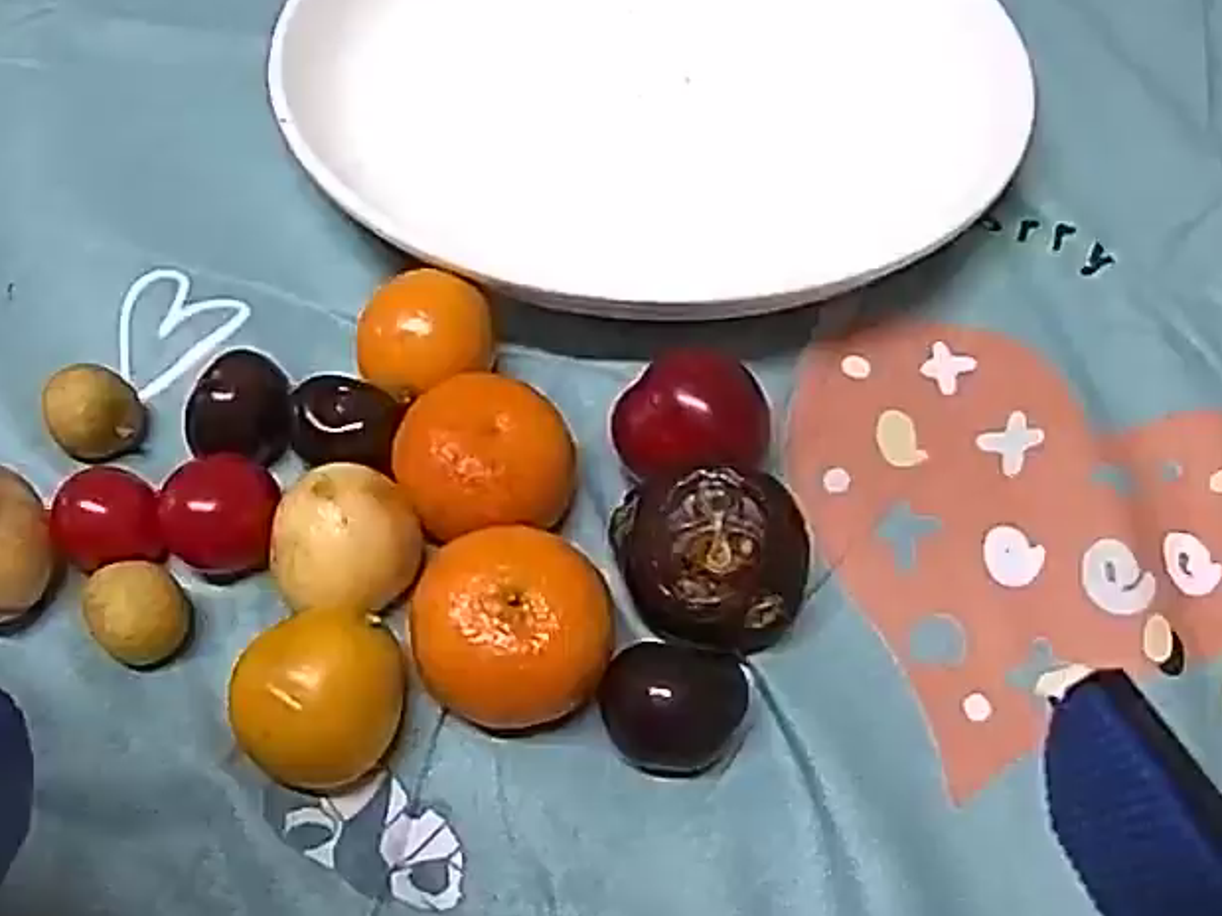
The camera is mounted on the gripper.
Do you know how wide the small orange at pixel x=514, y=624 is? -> The estimated width of the small orange at pixel x=514, y=624 is 1.7 in.
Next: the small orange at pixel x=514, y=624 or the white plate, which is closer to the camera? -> When the small orange at pixel x=514, y=624 and the white plate are compared by distance to the camera, the closer is the small orange.
